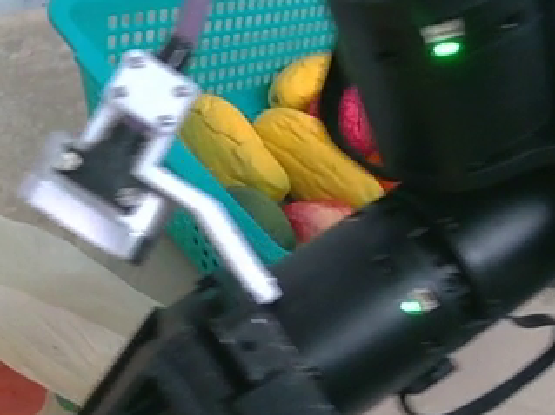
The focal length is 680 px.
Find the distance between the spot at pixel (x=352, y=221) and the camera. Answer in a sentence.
Its depth is about 21 cm.
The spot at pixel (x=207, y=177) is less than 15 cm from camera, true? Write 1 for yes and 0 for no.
0
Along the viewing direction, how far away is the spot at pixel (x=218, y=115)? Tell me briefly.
Maybe 51 cm.
